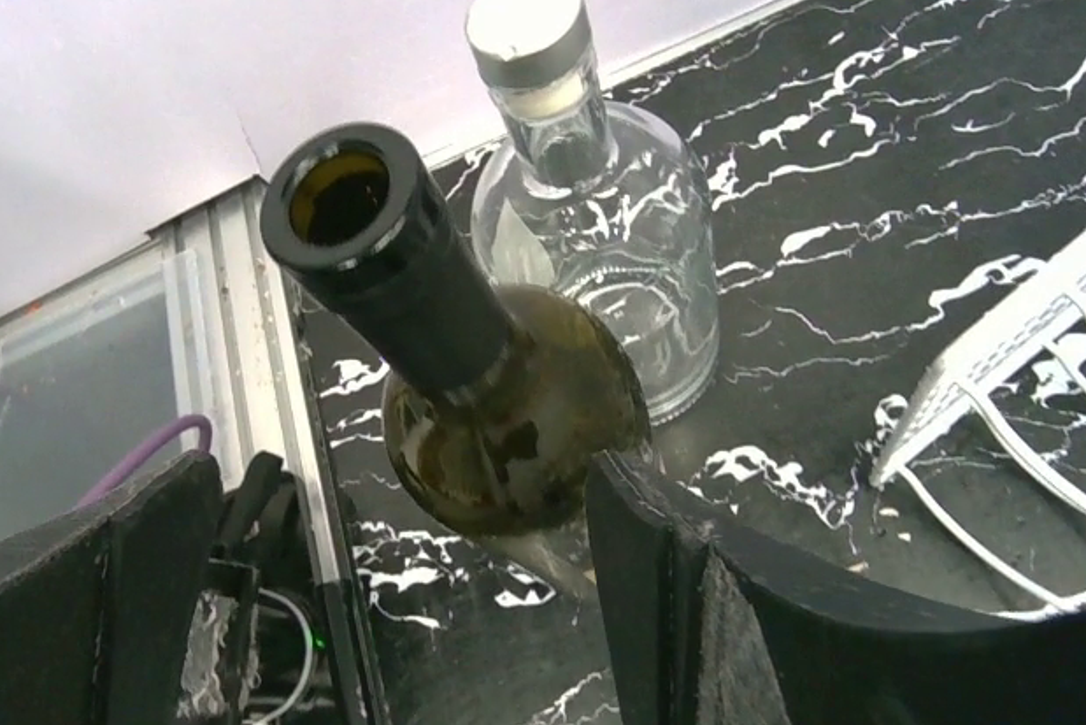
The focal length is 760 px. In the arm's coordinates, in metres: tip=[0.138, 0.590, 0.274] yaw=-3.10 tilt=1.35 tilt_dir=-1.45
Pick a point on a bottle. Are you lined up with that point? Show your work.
Bottle: pixel (588, 195)
Spot straight below the gripper: (506, 553)
Offset right in the picture ≈ 0.034 m
Offset up in the picture ≈ 0.121 m
Picture right, in the arm's axes = (cos(yaw), sin(yaw)) = (cos(-3.10), sin(-3.10)) = (-0.999, -0.042)
Picture up, in the arm's axes = (-sin(yaw), cos(yaw)) = (0.042, -0.999)
Move = offset right × picture right + offset up × picture up = 0.034 × (-0.999, -0.042) + 0.121 × (0.042, -0.999) = (-0.029, -0.122) m
Goal = tip + move = (0.138, 0.590) + (-0.029, -0.122) = (0.109, 0.468) m
Distance to move = √((-0.029)² + (-0.122)²) = 0.125 m
Lined up (within 0.02 m)? 0.125 ≥ 0.02, so no
